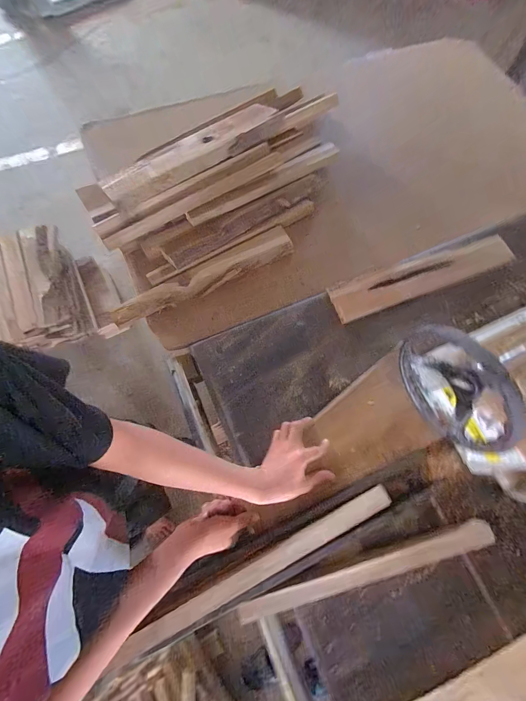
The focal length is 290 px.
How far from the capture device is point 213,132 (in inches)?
28.32

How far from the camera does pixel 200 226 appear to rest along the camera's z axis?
714 millimetres

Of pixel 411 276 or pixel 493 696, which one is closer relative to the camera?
pixel 493 696

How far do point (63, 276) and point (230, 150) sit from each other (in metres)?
0.96

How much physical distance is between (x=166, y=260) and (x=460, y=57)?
54.40 inches

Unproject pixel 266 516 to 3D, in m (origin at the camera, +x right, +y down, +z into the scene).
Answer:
(0.007, 0.298, 0.514)

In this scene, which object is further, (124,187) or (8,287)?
(8,287)

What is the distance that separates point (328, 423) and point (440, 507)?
10.60 inches

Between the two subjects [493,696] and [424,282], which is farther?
[424,282]

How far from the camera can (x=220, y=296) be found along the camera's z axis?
2.321ft

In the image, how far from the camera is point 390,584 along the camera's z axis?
20.40 inches

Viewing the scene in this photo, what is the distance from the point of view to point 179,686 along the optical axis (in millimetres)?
858

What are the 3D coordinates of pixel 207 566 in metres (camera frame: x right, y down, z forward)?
(-0.092, 0.360, 0.478)

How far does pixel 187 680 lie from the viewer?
0.88m

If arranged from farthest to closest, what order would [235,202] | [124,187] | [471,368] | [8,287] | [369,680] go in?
[8,287]
[235,202]
[124,187]
[369,680]
[471,368]

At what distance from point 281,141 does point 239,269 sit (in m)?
0.38

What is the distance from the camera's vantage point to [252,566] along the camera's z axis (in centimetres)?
46.6

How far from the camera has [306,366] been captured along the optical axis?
643 mm

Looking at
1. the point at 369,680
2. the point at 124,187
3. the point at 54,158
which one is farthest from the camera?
the point at 54,158

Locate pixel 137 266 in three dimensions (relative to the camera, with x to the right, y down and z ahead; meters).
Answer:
(-0.309, -0.208, 0.705)

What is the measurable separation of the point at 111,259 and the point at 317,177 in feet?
4.76

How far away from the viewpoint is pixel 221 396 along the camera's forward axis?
2.055 ft

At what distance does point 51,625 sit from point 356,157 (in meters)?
1.53
